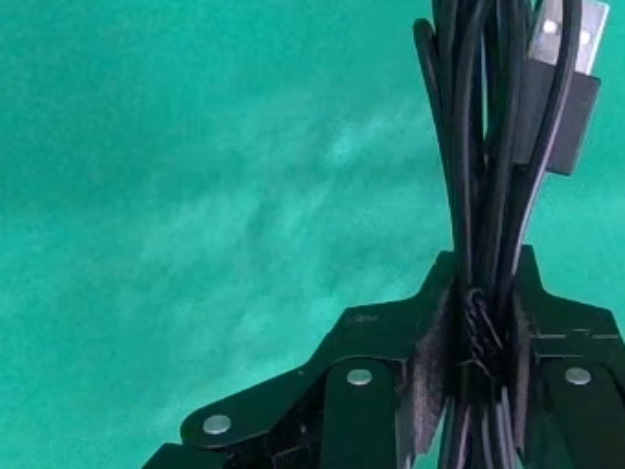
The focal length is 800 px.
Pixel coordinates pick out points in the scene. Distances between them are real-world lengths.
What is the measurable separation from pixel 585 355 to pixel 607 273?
6.11 inches

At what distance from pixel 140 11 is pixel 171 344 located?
0.328 ft

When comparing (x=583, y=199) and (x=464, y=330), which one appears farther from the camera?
(x=583, y=199)

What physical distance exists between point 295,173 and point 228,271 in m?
0.036

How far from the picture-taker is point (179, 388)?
0.834ft

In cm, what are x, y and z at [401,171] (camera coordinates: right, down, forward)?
(2.8, -1.9, 25.0)

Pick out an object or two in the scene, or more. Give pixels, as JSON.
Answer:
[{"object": "thin black cable", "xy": [482, 133]}, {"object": "USB plug", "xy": [581, 114]}]

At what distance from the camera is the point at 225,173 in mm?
252

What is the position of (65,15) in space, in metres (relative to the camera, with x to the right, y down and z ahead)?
(-0.070, -0.063, 0.249)

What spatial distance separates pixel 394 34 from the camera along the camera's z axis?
249mm

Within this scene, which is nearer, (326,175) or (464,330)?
(464,330)

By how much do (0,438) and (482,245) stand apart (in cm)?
17.7

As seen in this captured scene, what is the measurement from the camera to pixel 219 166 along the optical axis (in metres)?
0.252

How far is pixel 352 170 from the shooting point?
25.0cm

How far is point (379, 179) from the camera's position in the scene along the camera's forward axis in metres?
0.250

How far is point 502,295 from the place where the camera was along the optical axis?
14.1 centimetres

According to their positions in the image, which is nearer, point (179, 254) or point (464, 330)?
point (464, 330)

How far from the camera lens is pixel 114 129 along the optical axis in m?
0.251
